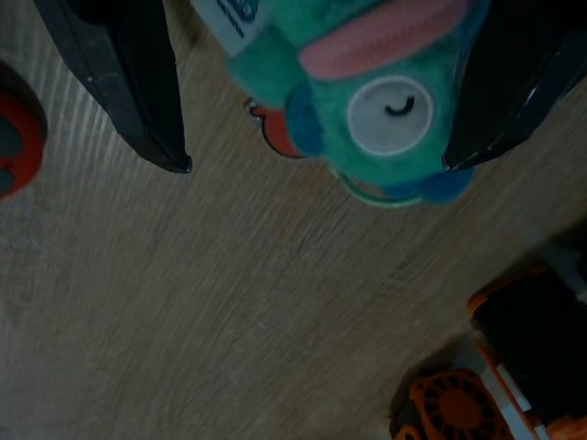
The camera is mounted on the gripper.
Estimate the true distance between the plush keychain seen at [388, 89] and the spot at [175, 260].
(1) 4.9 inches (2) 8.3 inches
(1) 4.9 inches
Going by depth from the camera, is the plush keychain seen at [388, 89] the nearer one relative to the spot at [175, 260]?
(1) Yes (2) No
(1) Yes
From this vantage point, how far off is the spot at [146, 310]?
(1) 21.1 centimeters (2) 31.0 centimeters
(1) 21.1 centimeters
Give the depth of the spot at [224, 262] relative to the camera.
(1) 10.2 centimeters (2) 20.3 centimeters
(2) 20.3 centimeters
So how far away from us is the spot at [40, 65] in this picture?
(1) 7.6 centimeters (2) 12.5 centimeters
(2) 12.5 centimeters
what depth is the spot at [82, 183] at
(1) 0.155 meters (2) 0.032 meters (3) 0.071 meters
(1) 0.155 meters
